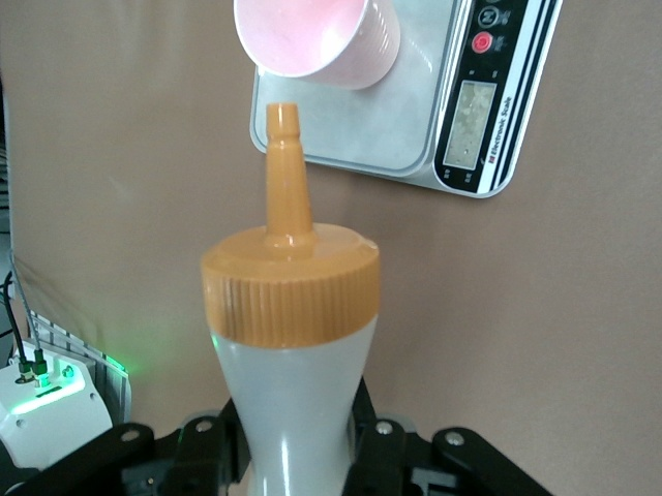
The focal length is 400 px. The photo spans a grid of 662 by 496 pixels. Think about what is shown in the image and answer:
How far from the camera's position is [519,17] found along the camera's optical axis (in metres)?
0.239

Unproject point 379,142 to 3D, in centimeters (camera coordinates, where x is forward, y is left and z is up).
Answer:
(27.5, -3.1, 7.4)

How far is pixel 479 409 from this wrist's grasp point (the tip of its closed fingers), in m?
0.204

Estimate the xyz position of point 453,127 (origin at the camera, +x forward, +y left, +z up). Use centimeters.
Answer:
(26.6, -8.0, 8.2)

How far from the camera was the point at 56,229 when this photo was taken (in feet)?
1.732

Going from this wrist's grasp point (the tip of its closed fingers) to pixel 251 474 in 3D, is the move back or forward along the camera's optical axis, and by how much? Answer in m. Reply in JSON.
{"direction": "back", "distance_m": 0.039}

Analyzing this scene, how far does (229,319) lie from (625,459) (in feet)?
1.021

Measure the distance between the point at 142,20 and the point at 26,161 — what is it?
0.282 meters

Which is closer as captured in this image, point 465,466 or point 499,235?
point 465,466

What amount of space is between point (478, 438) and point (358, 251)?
160 millimetres

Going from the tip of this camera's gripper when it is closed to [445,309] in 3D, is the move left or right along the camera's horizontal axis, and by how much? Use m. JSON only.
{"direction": "right", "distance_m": 0.097}

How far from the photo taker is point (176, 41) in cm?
38.4

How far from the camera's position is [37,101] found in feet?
1.638

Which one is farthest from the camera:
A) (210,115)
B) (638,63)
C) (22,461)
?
(22,461)

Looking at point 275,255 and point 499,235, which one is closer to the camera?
point 275,255

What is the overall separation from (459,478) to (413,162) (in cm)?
20.6

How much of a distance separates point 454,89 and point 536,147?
6.7 centimetres

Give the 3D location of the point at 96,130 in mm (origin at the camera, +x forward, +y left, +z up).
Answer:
(458, 273, 138)

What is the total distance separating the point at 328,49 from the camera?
10.74 inches

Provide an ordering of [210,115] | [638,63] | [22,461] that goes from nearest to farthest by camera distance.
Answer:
[638,63], [210,115], [22,461]

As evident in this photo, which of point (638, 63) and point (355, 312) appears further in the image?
point (638, 63)

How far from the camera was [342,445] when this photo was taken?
122 millimetres

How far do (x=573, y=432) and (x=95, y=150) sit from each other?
545 millimetres

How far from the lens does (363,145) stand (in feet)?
0.916

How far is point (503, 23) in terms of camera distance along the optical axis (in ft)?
0.799

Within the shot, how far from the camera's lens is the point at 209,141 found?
1.268 ft

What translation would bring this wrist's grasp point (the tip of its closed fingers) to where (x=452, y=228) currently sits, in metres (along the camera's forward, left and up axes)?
(0.134, -0.099, 0.075)
